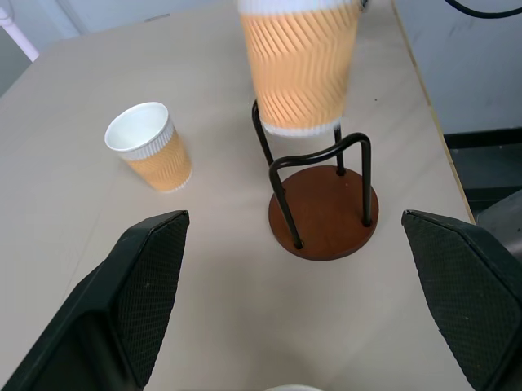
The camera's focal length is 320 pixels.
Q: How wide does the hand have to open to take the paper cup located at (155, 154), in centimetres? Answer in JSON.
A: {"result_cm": 6.4}
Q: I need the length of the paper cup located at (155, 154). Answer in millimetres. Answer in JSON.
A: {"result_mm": 101}
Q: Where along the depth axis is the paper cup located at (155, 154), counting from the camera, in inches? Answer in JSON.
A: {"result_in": 12.9}
